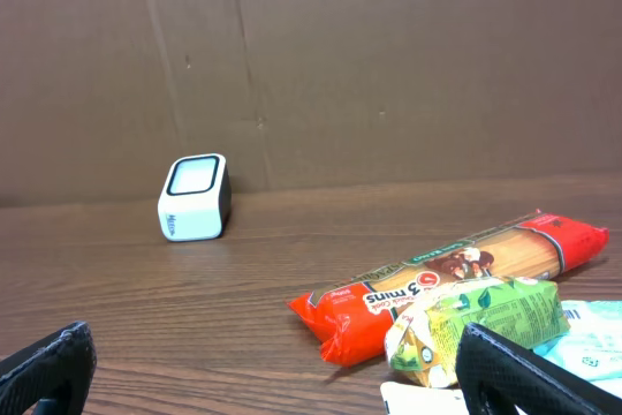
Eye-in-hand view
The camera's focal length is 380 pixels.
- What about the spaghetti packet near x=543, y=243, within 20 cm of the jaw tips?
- no
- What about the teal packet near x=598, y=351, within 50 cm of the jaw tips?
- yes
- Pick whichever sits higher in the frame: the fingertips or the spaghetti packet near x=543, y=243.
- the spaghetti packet near x=543, y=243
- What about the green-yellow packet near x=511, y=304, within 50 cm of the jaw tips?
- yes
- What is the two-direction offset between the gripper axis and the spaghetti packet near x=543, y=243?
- right: 25.5 cm / down: 10.8 cm
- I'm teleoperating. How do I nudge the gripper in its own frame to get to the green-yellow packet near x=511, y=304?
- right: 17.2 cm / down: 10.7 cm / forward: 14.5 cm
